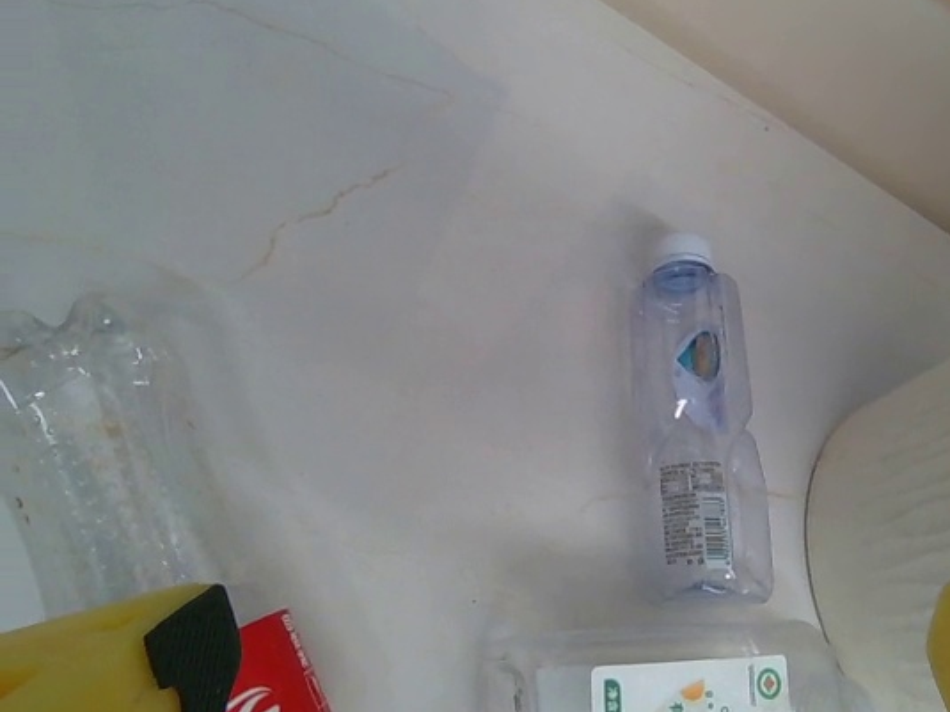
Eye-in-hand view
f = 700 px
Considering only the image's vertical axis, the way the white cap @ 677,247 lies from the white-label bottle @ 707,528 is up.
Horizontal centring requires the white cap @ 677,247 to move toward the left.
